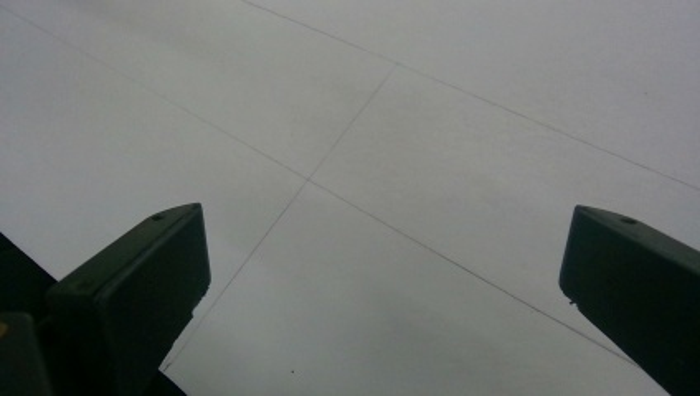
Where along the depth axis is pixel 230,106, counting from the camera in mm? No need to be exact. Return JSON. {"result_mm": 215}
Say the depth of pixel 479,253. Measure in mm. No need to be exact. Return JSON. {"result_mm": 168}
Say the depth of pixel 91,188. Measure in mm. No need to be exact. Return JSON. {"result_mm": 198}
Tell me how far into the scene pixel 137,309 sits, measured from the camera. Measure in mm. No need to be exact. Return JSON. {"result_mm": 62}
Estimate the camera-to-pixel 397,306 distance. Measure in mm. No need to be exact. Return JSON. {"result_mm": 161}
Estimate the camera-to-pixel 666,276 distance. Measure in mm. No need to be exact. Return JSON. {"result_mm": 65}
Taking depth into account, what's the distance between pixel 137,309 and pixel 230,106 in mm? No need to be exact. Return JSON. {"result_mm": 173}
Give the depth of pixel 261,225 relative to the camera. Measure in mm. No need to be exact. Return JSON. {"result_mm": 182}
